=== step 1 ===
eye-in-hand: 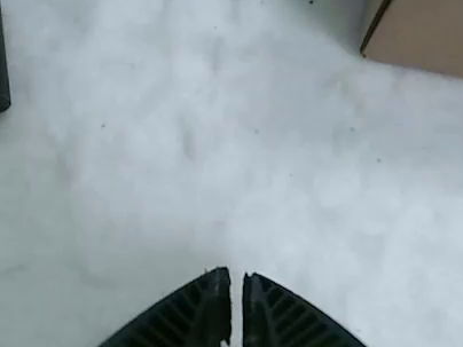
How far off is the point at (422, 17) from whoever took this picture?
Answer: 13.3 cm.
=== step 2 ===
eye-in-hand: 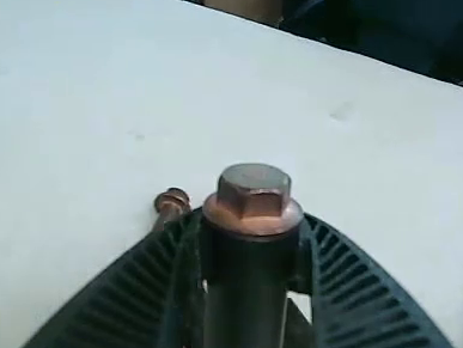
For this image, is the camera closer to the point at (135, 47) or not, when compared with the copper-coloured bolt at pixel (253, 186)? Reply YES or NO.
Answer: NO.
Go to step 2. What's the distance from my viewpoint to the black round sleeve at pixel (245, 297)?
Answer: 12.3 cm.
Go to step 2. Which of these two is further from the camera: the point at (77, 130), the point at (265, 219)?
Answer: The point at (77, 130).
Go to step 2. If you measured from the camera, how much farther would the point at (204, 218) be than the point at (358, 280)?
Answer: 2.0 cm.
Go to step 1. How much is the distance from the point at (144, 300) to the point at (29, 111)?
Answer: 6.4 cm.
